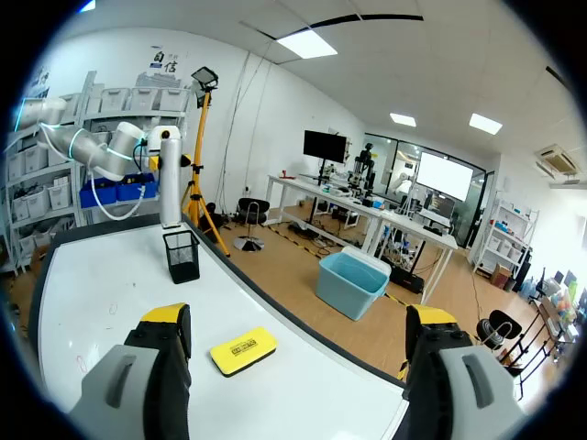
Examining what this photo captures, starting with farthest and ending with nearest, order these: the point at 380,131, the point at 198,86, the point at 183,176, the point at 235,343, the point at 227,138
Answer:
the point at 380,131
the point at 227,138
the point at 183,176
the point at 198,86
the point at 235,343

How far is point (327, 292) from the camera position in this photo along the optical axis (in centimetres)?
150.1

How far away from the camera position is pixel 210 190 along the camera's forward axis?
2.519 m

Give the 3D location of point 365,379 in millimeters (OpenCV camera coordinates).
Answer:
(116, 270, 240)

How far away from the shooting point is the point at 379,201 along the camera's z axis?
1.876 meters

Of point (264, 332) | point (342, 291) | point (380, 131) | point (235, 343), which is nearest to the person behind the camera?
point (235, 343)

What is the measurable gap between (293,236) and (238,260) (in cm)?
97.9

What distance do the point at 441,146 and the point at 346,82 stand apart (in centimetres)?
340.2

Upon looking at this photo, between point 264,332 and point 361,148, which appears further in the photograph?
point 361,148

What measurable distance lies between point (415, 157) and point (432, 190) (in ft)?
12.173

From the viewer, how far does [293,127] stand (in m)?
3.268

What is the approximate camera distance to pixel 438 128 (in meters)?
3.273

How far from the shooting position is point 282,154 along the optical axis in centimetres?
333.4

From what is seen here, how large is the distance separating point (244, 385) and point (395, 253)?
9.336 feet

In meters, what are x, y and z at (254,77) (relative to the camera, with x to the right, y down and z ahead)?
(-0.677, -2.267, 2.294)

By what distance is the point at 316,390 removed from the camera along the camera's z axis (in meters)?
0.219

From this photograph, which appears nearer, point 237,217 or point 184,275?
point 184,275

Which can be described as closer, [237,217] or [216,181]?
[216,181]

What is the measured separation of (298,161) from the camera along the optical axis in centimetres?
371.0

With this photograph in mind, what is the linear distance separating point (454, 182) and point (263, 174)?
9.179ft

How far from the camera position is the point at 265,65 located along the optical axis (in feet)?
7.584

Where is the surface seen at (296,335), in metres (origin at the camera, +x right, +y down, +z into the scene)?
(-0.003, 0.213, 0.326)

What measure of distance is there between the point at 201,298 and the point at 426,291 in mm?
2338
